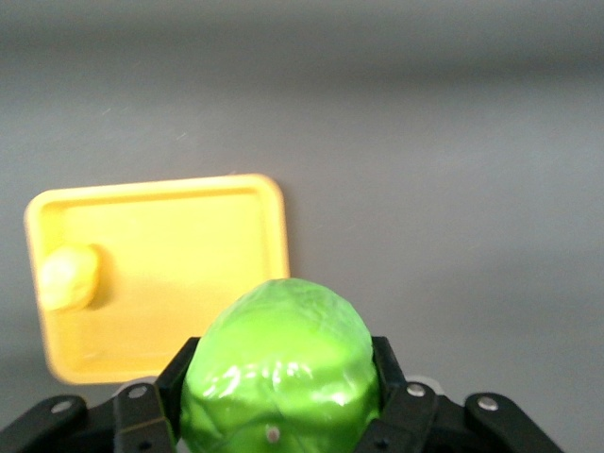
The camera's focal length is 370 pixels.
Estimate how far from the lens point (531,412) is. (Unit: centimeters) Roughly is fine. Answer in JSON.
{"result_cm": 50}

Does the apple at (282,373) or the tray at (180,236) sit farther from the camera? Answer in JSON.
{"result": "tray"}

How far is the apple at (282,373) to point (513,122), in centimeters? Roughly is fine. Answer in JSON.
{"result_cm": 47}

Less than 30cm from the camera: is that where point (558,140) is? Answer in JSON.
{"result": false}

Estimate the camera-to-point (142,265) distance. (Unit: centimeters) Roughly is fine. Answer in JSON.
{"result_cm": 49}

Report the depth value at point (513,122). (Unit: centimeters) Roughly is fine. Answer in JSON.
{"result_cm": 45}

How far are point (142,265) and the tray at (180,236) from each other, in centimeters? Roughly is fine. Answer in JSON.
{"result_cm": 7}

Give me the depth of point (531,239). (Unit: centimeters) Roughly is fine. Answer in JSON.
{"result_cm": 47}

